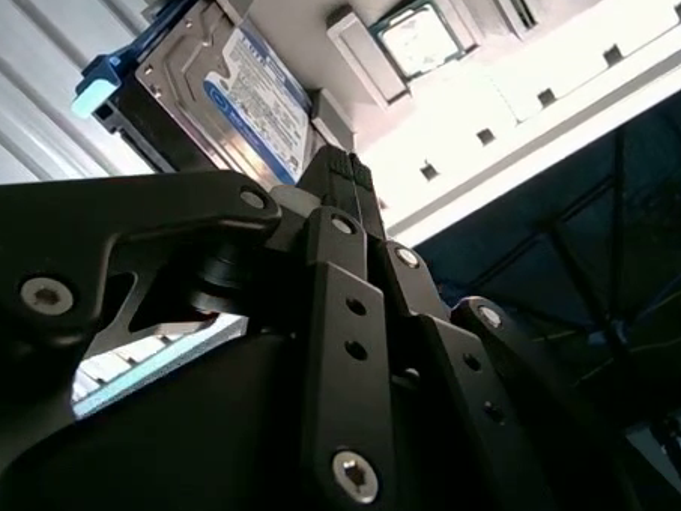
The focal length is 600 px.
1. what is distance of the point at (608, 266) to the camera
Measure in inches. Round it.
Looking through the camera, the point at (608, 266) is about 56 inches away.
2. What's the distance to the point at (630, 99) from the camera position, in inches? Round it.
The point at (630, 99) sits 14 inches from the camera.
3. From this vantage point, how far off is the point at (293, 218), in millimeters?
In this image, the depth of the point at (293, 218) is roughly 124 millimeters.
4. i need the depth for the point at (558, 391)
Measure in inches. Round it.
The distance between the lens and the point at (558, 391) is 4 inches.
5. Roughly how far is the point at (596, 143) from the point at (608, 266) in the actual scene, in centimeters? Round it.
From the point at (596, 143) to the point at (608, 266) it is 33 centimeters.
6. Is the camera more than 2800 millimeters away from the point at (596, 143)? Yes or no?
no
